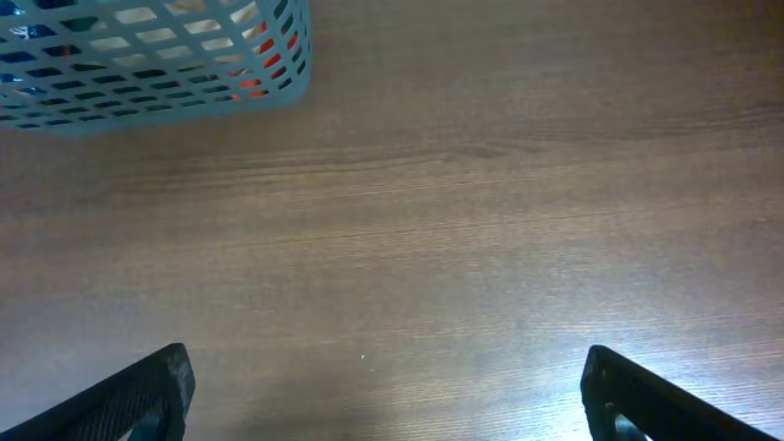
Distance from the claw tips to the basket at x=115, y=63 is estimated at 35.5 centimeters.
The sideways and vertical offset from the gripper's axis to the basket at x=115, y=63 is 22.4 centimeters left and 5.4 centimeters up.
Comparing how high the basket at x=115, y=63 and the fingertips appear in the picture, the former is higher.
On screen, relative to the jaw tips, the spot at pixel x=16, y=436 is lower.
